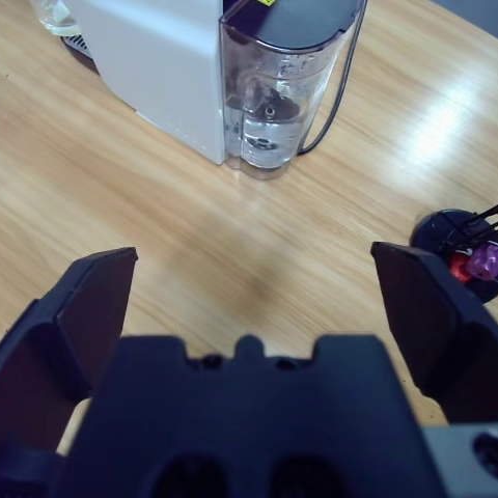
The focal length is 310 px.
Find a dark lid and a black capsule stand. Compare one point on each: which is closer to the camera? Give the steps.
Dark lid: at (288, 25), depth ≈ 20.0 cm
Black capsule stand: at (448, 232), depth ≈ 34.1 cm
Depths: 20.0 < 34.1
Closer to the camera: dark lid
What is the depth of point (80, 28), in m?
0.294
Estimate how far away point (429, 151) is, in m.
0.383
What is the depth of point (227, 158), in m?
0.351
